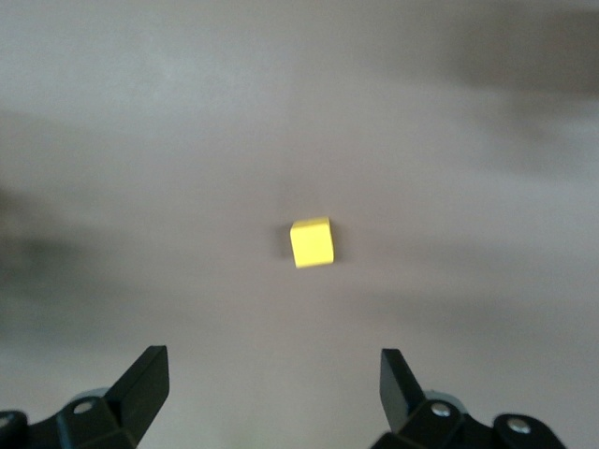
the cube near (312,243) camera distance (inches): 17.9
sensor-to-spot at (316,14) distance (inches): 17.5
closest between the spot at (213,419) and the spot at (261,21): spot at (261,21)
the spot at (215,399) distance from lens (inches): 22.7
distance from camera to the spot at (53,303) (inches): 22.2
